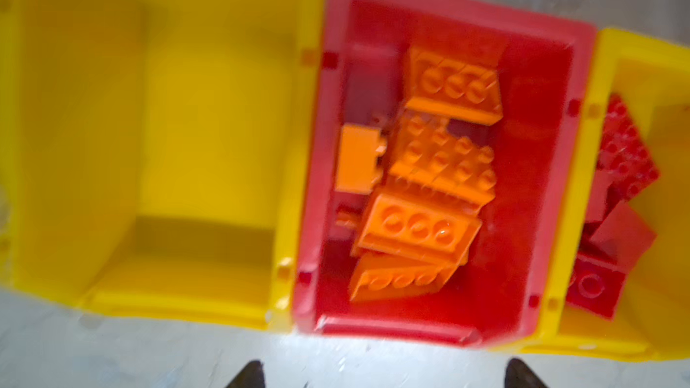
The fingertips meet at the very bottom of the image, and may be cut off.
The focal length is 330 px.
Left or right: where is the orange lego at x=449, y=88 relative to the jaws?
right
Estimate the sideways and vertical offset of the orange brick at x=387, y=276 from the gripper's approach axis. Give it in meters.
0.004 m right / 0.046 m down
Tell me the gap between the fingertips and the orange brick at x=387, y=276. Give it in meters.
0.103 m
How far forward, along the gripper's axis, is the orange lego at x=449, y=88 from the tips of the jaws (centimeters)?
13.5 cm
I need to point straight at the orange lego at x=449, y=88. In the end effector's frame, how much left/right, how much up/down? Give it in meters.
0.040 m right / 0.049 m up
